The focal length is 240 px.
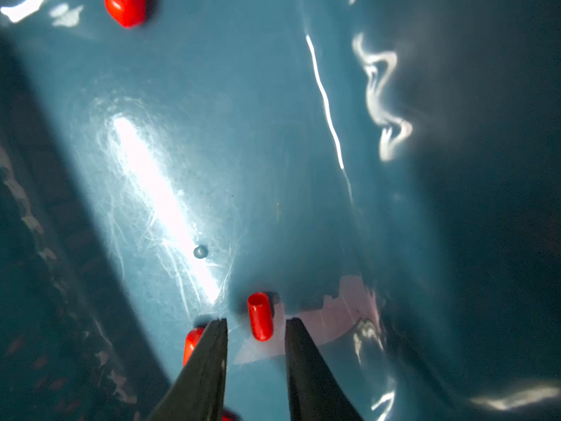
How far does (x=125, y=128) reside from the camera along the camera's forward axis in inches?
3.45

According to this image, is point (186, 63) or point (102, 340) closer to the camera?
point (186, 63)

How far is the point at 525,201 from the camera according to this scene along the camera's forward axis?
0.309 feet

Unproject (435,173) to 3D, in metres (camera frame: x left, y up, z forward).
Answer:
(-0.056, 0.013, 0.092)

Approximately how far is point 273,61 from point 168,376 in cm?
14.2

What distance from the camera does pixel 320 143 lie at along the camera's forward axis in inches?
3.45

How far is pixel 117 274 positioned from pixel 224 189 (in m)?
0.065

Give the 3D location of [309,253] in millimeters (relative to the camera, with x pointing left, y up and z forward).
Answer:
(-11, -16, 98)

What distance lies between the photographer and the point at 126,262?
102mm

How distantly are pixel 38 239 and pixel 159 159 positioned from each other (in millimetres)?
72

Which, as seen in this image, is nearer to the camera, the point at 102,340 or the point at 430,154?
the point at 430,154

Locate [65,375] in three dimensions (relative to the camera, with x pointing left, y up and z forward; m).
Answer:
(0.103, -0.073, 0.104)

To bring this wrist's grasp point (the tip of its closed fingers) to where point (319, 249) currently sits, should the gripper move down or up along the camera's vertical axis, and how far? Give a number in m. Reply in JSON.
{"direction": "up", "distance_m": 0.033}

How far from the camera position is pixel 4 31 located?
0.078m

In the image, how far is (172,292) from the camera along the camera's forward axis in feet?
0.344

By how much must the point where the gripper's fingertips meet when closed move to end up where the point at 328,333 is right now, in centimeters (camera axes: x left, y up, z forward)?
(-3.0, -0.2, 1.1)

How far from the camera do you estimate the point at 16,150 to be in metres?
0.089

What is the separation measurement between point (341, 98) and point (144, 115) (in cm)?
7.4

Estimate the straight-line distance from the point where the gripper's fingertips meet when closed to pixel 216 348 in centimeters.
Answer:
2.3

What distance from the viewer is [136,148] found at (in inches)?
3.52

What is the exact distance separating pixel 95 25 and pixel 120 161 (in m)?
0.047

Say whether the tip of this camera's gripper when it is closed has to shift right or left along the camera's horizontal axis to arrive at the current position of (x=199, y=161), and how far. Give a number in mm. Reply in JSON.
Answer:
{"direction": "left", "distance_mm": 23}

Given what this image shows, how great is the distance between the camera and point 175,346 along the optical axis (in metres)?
0.112

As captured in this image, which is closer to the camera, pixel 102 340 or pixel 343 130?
pixel 343 130

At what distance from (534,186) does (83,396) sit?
208 millimetres
